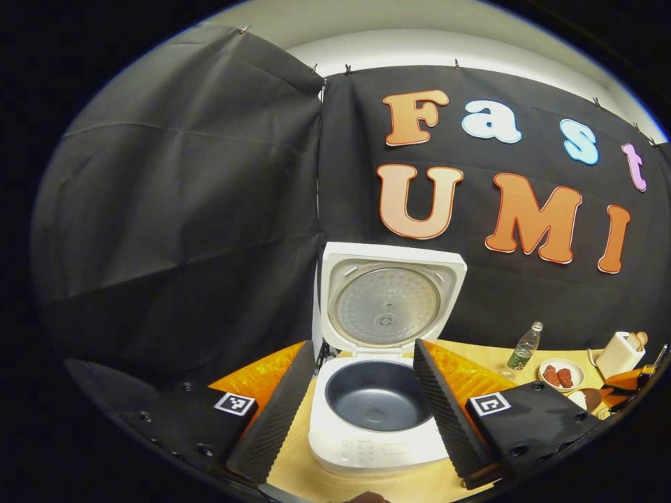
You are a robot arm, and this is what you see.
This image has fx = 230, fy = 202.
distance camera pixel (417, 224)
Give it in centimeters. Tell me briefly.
Looks like 82.8 centimeters.
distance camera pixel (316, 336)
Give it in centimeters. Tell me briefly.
Looks like 126.4 centimeters.
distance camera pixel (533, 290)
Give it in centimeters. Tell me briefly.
Looks like 55.1 centimeters.
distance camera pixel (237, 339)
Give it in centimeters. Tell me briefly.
Looks like 72.5 centimeters.
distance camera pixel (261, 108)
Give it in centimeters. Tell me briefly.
Looks like 65.6 centimeters.
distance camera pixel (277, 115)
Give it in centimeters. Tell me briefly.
Looks like 73.8 centimeters.
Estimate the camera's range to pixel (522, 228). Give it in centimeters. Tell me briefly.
Somewhere near 56.5 centimeters.
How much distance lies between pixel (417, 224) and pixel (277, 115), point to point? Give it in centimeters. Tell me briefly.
Approximately 77.1 centimeters.
